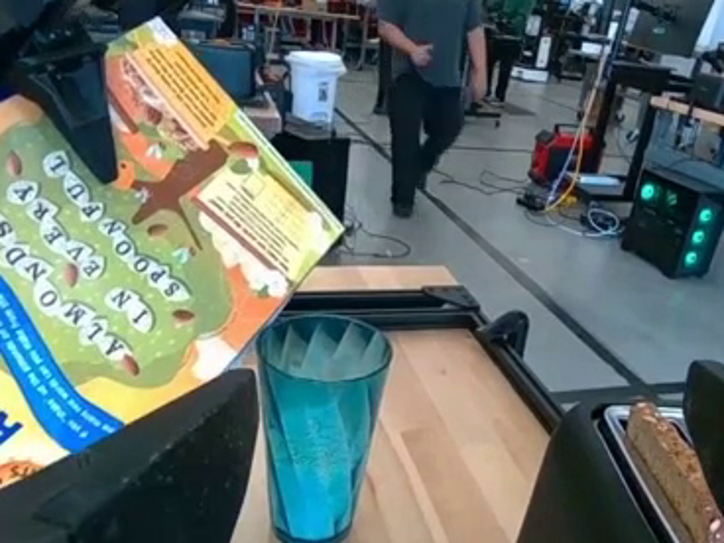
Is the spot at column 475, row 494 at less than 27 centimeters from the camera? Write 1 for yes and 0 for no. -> 0
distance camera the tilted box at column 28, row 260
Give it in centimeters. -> 34.8
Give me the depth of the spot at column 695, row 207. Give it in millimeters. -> 3092
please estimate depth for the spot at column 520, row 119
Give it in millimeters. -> 5759
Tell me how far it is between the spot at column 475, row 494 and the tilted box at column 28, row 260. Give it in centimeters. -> 37.7
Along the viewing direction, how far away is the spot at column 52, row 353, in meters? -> 0.347
